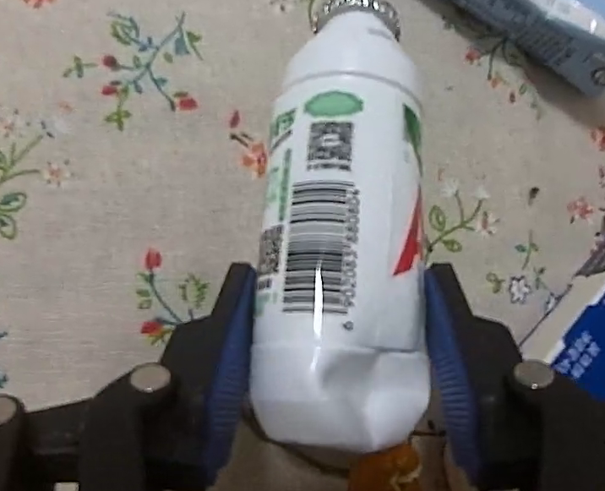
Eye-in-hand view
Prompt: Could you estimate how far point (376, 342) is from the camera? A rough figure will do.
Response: approx. 4in

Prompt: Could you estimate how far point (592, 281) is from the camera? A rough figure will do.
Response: approx. 6in

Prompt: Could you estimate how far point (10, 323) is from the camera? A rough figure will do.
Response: approx. 5in

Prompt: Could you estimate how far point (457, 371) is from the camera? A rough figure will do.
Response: approx. 3in

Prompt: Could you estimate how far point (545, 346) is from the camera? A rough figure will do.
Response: approx. 5in

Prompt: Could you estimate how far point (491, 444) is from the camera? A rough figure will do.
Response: approx. 3in

